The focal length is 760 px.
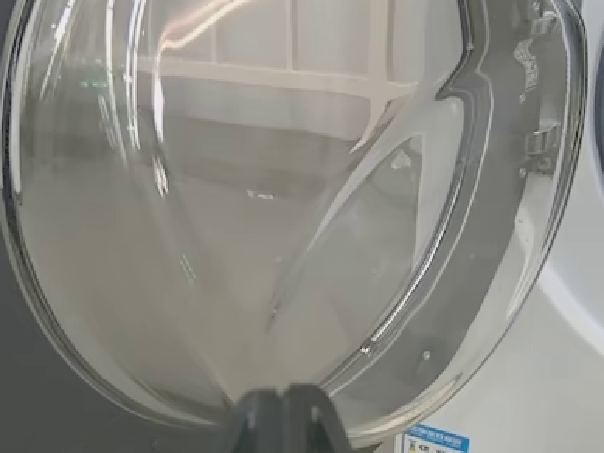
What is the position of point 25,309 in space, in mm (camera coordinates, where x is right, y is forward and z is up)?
(-103, 279, -31)

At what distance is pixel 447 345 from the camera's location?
395mm

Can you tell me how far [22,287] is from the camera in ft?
0.907

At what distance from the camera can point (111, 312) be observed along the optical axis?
11.79 inches

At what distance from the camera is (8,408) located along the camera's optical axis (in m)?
0.283

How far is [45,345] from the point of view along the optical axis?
0.288 m

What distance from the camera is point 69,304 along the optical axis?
289 mm

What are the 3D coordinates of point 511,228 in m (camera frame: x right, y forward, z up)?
(0.112, 0.405, -0.002)

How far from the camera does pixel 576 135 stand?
14.72 inches

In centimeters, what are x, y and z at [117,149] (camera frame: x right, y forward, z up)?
(-6.7, 27.4, 2.7)

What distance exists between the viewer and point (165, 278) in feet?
0.997

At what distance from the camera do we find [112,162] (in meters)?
0.276

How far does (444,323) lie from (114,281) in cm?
19.1

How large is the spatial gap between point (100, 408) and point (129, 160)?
11.0 cm
